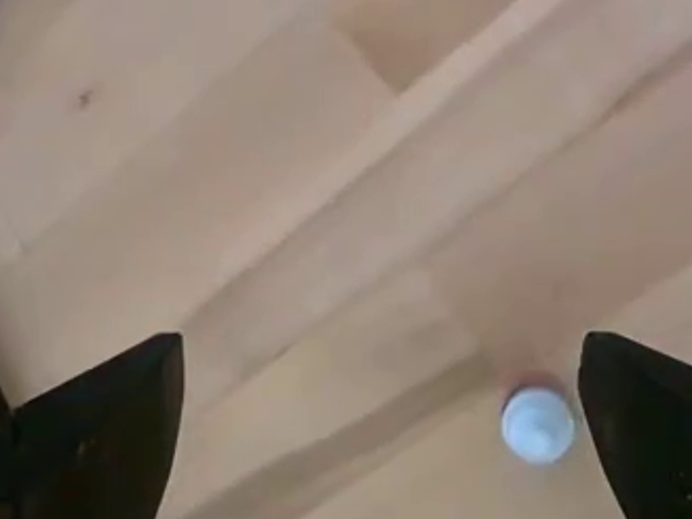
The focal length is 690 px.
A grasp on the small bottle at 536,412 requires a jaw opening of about 0.7 in.
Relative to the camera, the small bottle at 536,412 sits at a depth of 7.0 in.
